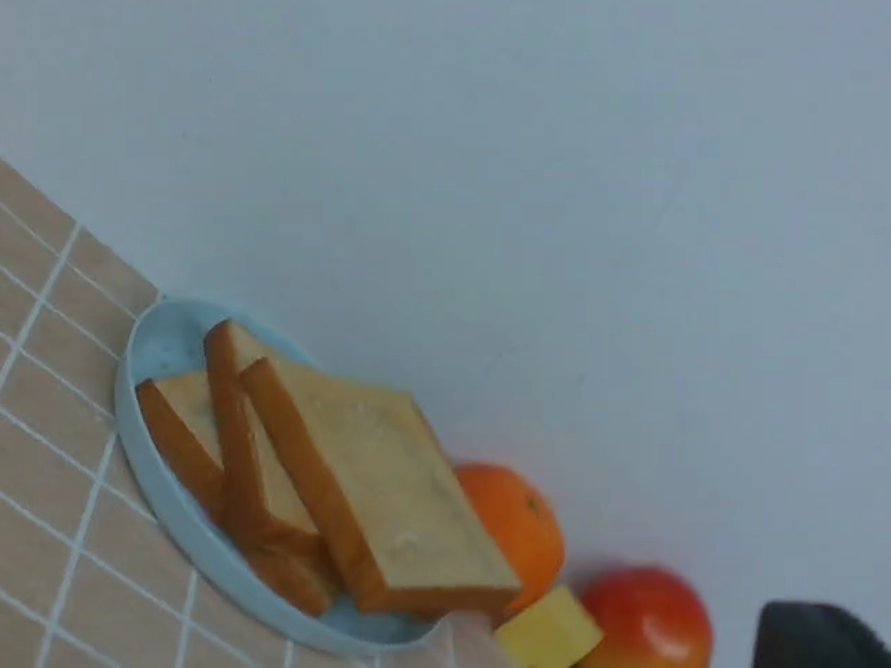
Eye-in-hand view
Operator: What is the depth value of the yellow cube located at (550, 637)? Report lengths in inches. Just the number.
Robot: 23.9
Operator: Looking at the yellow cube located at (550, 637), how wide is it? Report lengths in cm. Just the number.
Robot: 4.5
